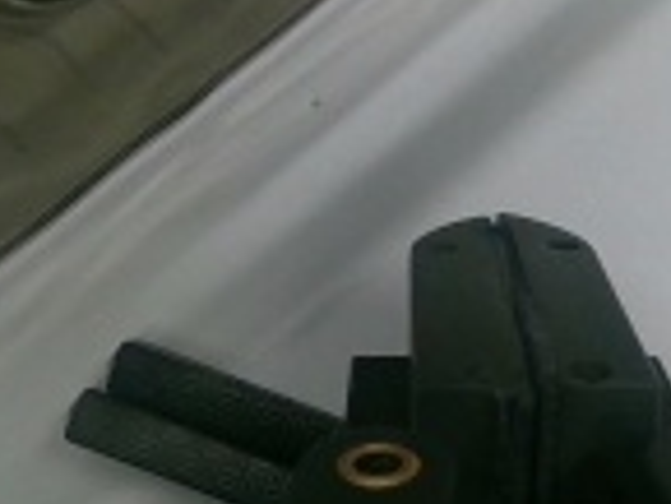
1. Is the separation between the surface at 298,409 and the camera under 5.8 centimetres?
No
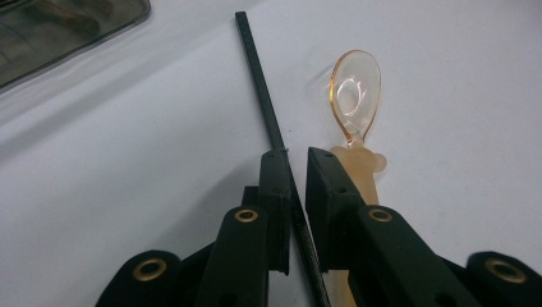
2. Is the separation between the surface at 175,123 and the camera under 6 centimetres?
No
